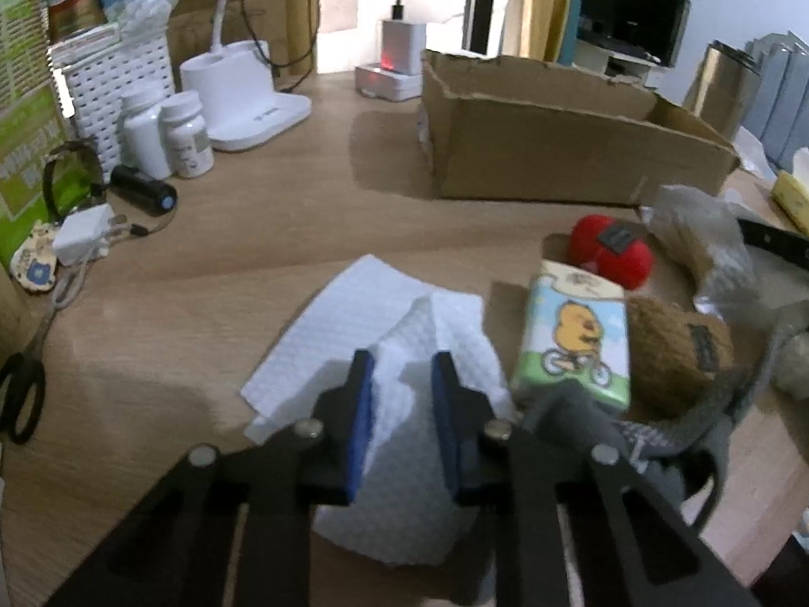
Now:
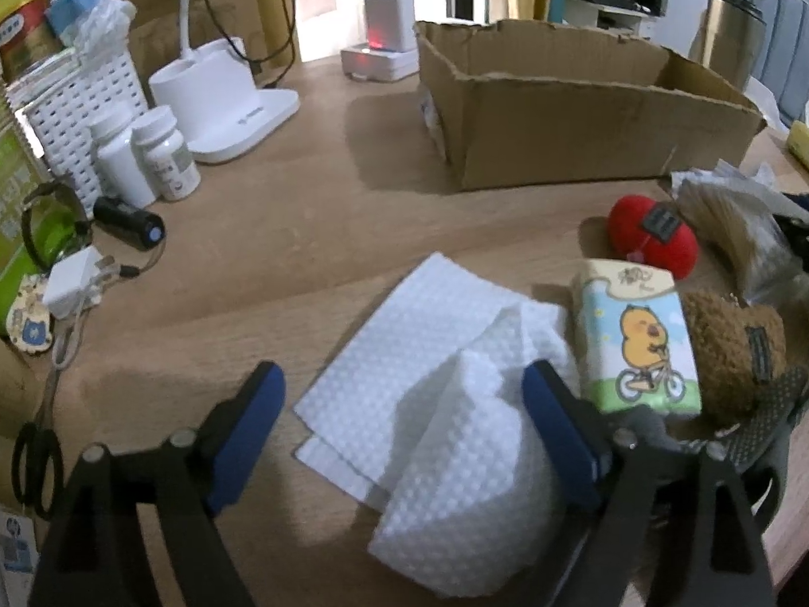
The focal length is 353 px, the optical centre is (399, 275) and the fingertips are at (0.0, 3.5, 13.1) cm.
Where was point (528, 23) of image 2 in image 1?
[526, 61]
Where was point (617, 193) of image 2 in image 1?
[587, 212]
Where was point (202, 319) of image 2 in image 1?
[202, 278]
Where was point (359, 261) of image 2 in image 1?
[348, 245]
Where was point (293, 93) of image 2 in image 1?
[307, 100]
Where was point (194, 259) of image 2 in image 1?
[200, 228]
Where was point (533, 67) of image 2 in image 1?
[517, 94]
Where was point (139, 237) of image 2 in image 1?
[152, 202]
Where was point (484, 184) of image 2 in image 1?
[465, 194]
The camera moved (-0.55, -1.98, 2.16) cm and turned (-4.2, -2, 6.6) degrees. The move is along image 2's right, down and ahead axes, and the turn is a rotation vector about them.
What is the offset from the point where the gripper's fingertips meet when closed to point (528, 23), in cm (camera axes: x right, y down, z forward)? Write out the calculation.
In image 1: (526, 61)
Lens distortion: too large to triangulate
Depth ≈ 20.2 cm
Right of the camera ≈ 9.7 cm
Down from the camera ≈ -19.0 cm
From the fingertips = (right, down, depth) - fingertips = (9.7, -19.0, 20.2) - (0.0, 3.5, 13.1) = (9.7, -22.5, 7.1) cm
Between the fingers? no
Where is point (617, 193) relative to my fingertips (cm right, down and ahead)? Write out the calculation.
In image 1: (587, 212)
Lens distortion: too large to triangulate
Depth ≈ 18.2 cm
Right of the camera ≈ 13.4 cm
Down from the camera ≈ -5.1 cm
From the fingertips = (right, down, depth) - fingertips = (13.4, -5.1, 18.2) - (0.0, 3.5, 13.1) = (13.4, -8.6, 5.1) cm
Between the fingers? no
